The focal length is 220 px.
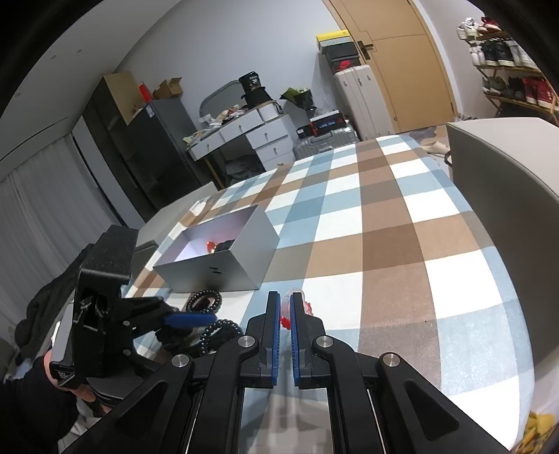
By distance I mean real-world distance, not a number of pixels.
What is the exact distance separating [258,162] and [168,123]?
1.037m

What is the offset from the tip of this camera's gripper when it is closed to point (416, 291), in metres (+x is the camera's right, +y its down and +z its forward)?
(0.111, 0.005, 0.027)

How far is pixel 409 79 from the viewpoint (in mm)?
1365

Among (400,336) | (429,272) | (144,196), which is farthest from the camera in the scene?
(144,196)

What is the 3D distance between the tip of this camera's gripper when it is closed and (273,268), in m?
0.144

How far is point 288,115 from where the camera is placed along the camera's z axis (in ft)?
5.803

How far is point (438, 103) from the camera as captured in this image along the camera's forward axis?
1.415 meters

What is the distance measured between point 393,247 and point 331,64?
1.878m

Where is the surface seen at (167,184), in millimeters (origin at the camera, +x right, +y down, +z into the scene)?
(-1325, -648, 2089)

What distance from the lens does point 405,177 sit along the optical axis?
0.299 meters

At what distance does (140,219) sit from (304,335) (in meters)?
3.253

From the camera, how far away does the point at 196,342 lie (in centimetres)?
21.7

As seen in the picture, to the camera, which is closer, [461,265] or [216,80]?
[461,265]

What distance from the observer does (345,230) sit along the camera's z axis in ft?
0.870

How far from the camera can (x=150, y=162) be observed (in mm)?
1920

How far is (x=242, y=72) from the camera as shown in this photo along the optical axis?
1.630 meters

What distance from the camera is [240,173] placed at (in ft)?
6.704

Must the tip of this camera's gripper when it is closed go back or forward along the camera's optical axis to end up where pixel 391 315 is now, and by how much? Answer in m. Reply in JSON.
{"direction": "forward", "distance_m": 0.023}

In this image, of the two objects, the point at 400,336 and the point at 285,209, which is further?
the point at 285,209

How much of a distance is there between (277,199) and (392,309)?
34.4cm

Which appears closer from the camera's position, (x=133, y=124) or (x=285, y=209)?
(x=285, y=209)

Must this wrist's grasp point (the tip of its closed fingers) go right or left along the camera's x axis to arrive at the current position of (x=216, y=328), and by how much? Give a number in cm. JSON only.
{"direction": "left", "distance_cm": 7.3}

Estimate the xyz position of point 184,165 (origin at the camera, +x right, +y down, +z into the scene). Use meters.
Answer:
(-1.001, -0.764, 1.881)

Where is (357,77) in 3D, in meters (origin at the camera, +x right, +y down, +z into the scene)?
(0.518, -1.192, 1.148)

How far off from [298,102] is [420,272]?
6.282 ft

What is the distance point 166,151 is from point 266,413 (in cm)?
231.4

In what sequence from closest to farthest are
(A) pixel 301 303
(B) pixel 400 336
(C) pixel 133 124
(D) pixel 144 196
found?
1. (A) pixel 301 303
2. (B) pixel 400 336
3. (C) pixel 133 124
4. (D) pixel 144 196
